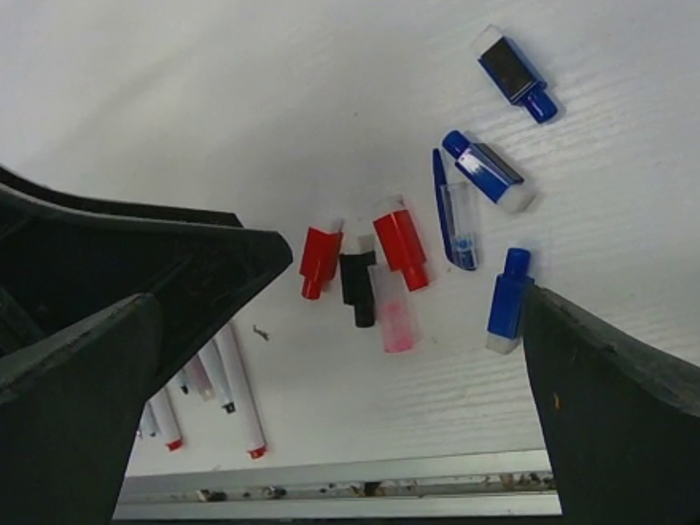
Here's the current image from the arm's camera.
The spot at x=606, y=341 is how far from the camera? Approximately 10.7 cm.
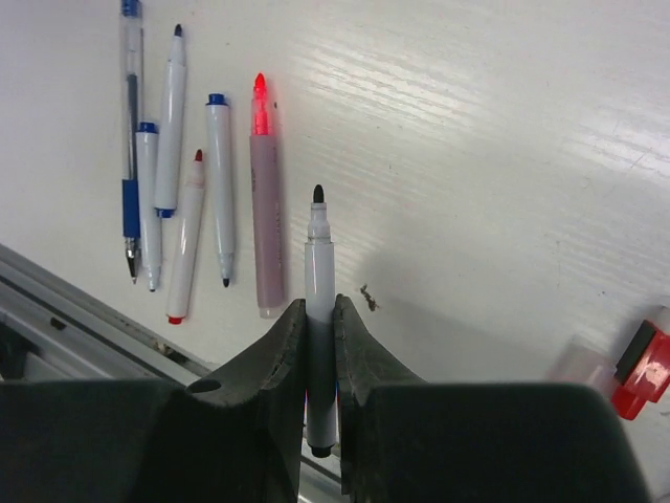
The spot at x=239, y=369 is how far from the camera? Approximately 8.4 cm.
